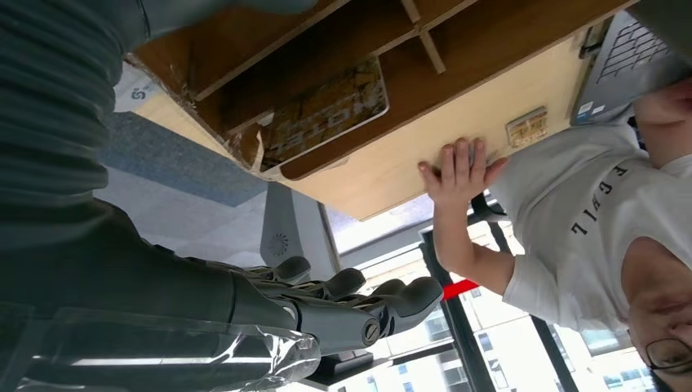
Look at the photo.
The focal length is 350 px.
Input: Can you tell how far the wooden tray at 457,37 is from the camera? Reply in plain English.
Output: Along the camera's viewing axis, the wooden tray at 457,37 is 16.6 centimetres out.
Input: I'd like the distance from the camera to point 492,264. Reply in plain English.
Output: From the viewpoint of this photo, point 492,264 is 79.7 centimetres away.
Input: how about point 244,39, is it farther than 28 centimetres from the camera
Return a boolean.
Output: False
